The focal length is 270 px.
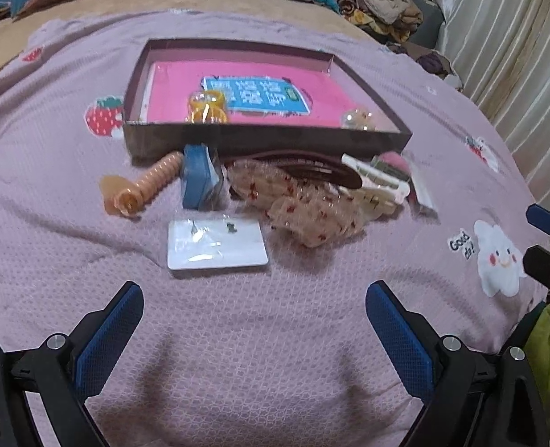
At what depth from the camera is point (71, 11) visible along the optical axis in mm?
506

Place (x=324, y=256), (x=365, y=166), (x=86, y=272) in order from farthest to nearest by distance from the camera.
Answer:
1. (x=365, y=166)
2. (x=324, y=256)
3. (x=86, y=272)

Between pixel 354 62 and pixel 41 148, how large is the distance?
0.554m

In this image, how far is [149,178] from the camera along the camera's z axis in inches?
7.35

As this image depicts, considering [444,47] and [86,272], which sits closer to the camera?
[86,272]

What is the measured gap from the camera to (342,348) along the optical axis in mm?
164

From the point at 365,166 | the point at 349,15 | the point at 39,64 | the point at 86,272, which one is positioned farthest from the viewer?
the point at 349,15

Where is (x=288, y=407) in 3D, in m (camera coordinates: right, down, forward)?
(0.010, 0.108, 0.135)

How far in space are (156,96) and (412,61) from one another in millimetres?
781

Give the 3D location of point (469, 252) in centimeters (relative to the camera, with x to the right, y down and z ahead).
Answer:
(21.3, 3.4, 24.5)

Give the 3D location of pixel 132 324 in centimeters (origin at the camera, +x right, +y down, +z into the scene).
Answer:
(-5.7, 4.2, 9.5)

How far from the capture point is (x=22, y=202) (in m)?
0.149

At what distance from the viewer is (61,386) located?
4.3 centimetres

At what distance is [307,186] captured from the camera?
0.211m

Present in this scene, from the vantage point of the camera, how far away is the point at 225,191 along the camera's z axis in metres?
0.213

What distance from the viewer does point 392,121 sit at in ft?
0.997

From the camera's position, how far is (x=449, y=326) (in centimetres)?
19.3

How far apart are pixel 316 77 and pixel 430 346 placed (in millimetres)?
419

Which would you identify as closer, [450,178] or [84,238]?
[84,238]

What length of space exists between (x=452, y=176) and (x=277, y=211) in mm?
295

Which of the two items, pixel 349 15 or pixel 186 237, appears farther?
pixel 349 15

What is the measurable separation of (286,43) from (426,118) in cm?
30.4

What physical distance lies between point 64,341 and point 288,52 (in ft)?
1.477
